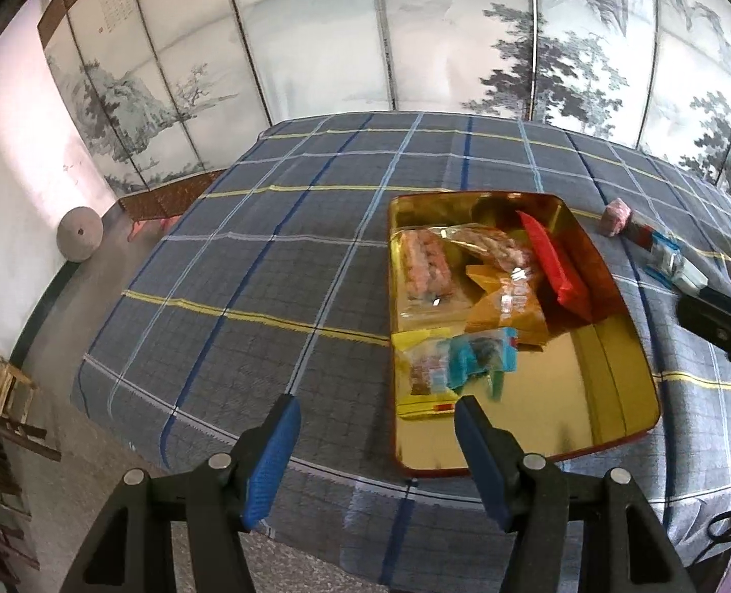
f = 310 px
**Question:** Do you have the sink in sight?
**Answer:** No

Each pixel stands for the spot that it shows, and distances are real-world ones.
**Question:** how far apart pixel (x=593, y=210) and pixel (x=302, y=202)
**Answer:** Roughly 38.6 centimeters

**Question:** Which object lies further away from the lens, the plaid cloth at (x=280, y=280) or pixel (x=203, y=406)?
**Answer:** The plaid cloth at (x=280, y=280)

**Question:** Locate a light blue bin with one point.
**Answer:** I can't tell, because I don't see any light blue bin.

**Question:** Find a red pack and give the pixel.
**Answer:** (x=554, y=265)

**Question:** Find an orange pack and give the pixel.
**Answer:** (x=503, y=305)

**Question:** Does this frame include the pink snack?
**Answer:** Yes

